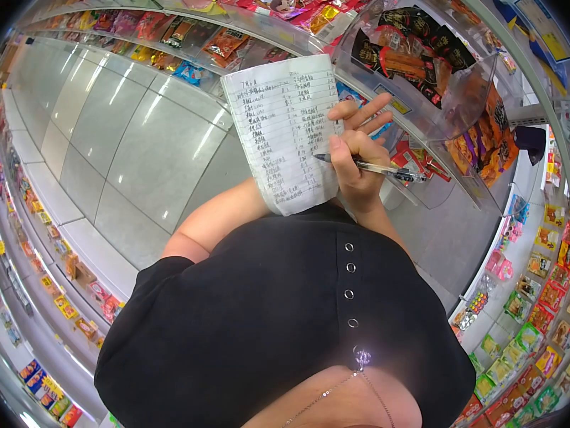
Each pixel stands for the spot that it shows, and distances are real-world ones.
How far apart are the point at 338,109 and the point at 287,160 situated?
0.091 m

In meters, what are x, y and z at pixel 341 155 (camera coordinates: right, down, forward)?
(0.061, -0.062, 0.224)

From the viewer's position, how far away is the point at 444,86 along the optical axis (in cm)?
32.2

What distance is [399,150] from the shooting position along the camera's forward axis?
0.624m

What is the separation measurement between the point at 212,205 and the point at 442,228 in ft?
5.011

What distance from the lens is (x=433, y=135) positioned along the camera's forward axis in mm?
369

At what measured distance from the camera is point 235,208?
30.0 cm

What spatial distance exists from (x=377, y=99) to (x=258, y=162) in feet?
0.555

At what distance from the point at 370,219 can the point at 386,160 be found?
0.306ft

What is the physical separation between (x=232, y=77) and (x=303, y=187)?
161 mm

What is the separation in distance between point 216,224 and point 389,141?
606 mm

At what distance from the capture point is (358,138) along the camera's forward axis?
213mm

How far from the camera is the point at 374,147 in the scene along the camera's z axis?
21.4cm

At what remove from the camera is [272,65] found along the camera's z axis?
0.204m

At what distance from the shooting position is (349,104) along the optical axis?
0.244 m

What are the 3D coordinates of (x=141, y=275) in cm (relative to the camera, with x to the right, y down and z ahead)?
(-17.6, 7.5, 22.0)

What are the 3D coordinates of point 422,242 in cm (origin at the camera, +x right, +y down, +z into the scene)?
(94.4, 19.3, 128.2)

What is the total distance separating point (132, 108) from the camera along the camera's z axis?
1.131 metres
